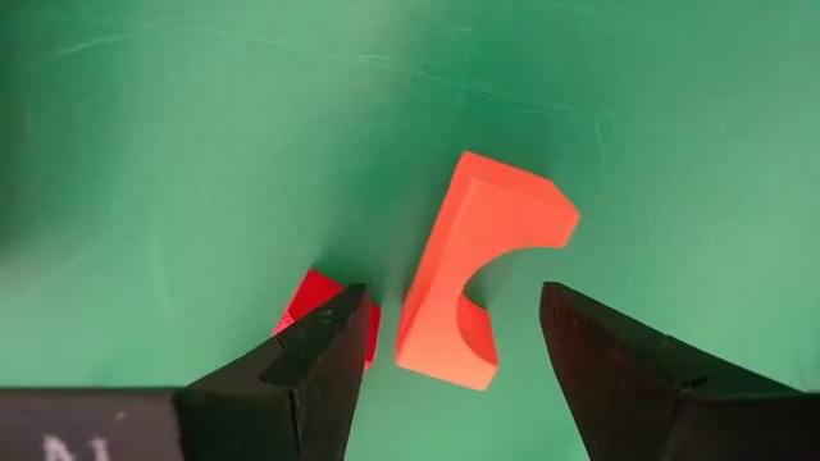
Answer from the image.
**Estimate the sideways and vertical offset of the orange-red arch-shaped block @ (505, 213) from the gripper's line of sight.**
right: 0.012 m, then up: 0.026 m

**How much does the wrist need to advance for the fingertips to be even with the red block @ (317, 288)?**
0.019 m

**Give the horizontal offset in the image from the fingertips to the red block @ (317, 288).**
left: 0.040 m

